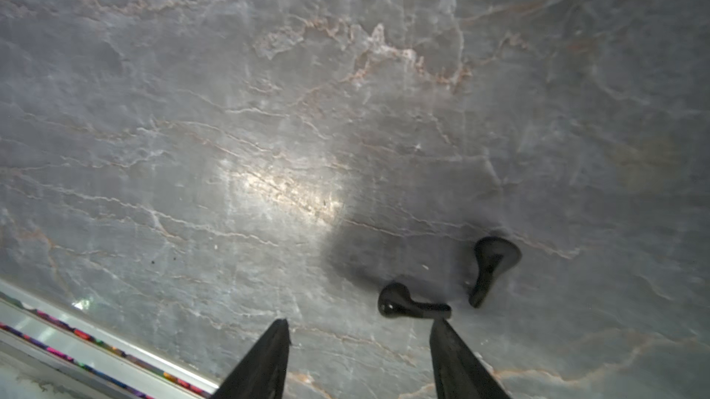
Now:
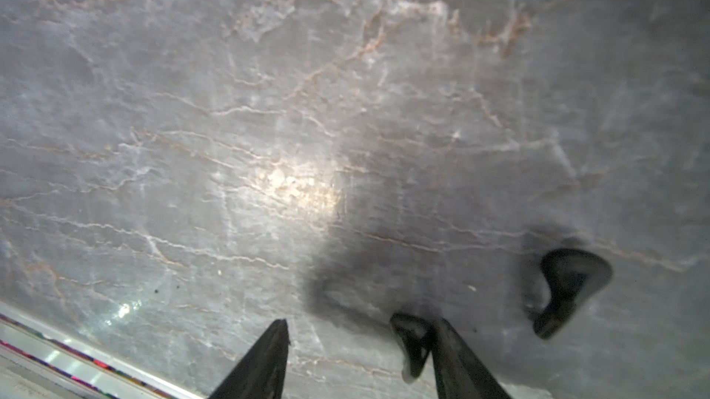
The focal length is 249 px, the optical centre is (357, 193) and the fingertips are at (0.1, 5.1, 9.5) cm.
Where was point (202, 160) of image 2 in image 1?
[212, 148]
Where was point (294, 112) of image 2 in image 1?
[296, 117]
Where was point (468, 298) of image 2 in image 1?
[422, 276]
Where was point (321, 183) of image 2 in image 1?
[312, 175]
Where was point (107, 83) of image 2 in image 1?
[135, 76]
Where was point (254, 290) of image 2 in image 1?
[246, 264]
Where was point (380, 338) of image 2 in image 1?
[351, 309]
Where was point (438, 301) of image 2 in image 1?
[398, 278]
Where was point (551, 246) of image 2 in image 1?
[482, 235]
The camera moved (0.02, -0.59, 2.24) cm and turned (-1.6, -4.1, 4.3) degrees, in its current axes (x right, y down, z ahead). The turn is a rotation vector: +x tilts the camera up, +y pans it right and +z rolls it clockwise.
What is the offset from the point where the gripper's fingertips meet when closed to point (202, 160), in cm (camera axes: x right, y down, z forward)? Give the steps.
Match in image 1: (212, 148)
Lens distortion: small
Without the rotation = (212, 148) rotated by (1.6, 4.1, -4.3) degrees = (231, 153)
Disparity in x = 231 - 202 = 29 px
Pixels from centre = 231 - 357 = -126 px
Depth = (focal length · move right - pixels from centre · move ahead) / disparity = (249 · 0.02 - (-126) · 2.24) / 29 = (4.98 - (-282.24)) / 29 = 287.22 / 29 = 9.9 cm
Right of the camera = (x - centre x) · depth / focal length = (202 - 357) · 9.9 / 249 = -6.2 cm
Down from the camera = (y - centre y) · depth / focal length = (160 - 193) · 9.9 / 249 = -1.3 cm
Offset = (right, down, depth) - fingertips = (-6.2, -1.3, 9.9) - (0.1, 5.1, 9.5) = (-6.3, -6.4, 0.4) cm
Between the fingers? no
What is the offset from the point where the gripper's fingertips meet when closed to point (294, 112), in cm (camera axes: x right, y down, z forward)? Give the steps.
Match in image 1: (296, 117)
Lens distortion: small, but non-square pixels can throw off triangulation
Depth by eye ≈ 8.3 cm
Right of the camera ≈ -2.1 cm
Down from the camera ≈ -2.5 cm
Offset = (right, down, depth) - fingertips = (-2.1, -2.5, 8.3) - (0.1, 5.1, 9.5) = (-2.2, -7.6, -1.2) cm
Between the fingers? no
